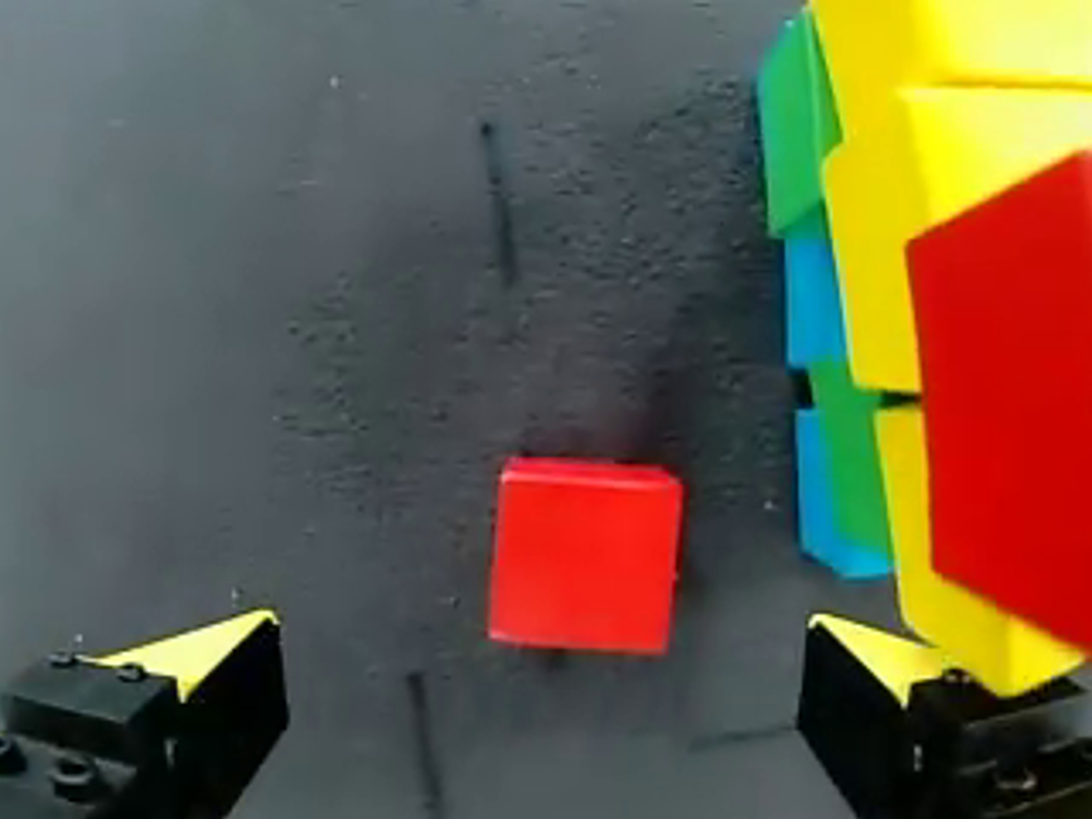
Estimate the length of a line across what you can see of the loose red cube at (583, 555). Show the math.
Real size ≈ 3.2 cm
Opposite edges: (491, 548), (678, 564)
Apparent size = √((678 - 491)² + (564 - 548)²) = 188 px
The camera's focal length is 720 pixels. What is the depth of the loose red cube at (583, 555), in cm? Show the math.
Depth = focal length · real size / apparent size = 720 · 3.2 / 188 = 12.3 cm
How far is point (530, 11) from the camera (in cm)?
15.1
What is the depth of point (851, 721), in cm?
8.3
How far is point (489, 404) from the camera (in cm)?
14.8
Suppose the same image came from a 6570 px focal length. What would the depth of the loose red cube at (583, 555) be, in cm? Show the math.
Depth = focal length · real size / apparent size = 6570 · 3.2 / 188 = 111.8 cm
